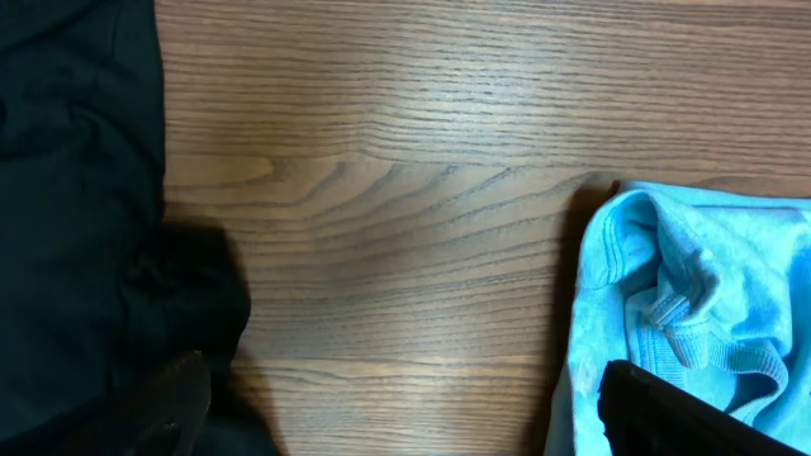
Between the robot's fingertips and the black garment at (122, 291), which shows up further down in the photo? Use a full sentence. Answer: The robot's fingertips are further down in the photo.
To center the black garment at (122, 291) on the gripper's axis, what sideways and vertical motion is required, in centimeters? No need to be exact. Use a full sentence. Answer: To line the gripper up with the black garment at (122, 291) in its own frame, it should move 14 centimeters to the left and 5 centimeters down.
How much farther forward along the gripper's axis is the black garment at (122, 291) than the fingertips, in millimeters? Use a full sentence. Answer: Along the tool axis, the black garment at (122, 291) sits beyond the tool tip by 98 millimeters.
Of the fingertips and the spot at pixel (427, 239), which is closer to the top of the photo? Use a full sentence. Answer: The spot at pixel (427, 239) is nearer the top of the photo than the fingertips.
